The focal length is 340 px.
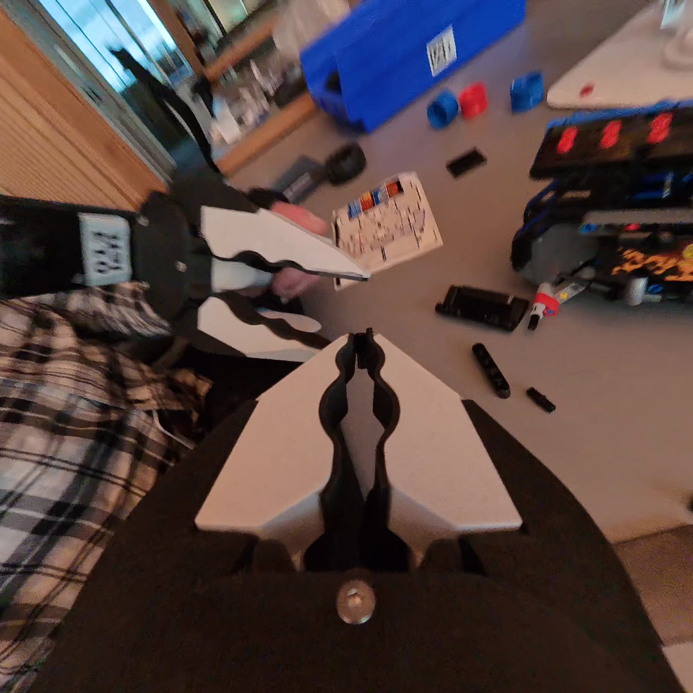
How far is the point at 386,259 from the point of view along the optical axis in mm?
318

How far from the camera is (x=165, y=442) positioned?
1.009 ft

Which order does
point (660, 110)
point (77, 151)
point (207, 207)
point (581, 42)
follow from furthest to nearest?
1. point (77, 151)
2. point (581, 42)
3. point (207, 207)
4. point (660, 110)

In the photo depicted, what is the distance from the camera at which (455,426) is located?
0.274 ft

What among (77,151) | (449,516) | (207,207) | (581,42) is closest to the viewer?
(449,516)

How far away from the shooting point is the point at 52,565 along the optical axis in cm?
21.0

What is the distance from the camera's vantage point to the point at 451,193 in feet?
1.09

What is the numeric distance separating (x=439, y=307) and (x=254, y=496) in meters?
0.20

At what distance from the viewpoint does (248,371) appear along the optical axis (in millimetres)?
284

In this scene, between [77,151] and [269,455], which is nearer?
[269,455]

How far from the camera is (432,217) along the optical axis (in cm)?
32.2

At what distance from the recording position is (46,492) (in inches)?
8.61

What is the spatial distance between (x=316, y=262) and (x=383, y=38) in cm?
45.4

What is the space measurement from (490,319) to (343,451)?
4.95 inches

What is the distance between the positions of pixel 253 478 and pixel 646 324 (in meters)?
0.21

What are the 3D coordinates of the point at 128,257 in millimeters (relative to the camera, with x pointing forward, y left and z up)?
(223, 137, 55)

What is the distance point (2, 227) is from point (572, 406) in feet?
0.91

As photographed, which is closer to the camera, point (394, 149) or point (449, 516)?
point (449, 516)

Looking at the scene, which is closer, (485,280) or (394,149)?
(485,280)

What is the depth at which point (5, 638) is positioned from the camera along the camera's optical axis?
0.19m

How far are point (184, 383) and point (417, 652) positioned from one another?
1.225 feet

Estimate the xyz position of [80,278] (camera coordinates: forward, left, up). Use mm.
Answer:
(195, 146, 36)

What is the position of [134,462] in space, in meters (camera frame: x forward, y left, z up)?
(0.274, 0.170, -0.095)
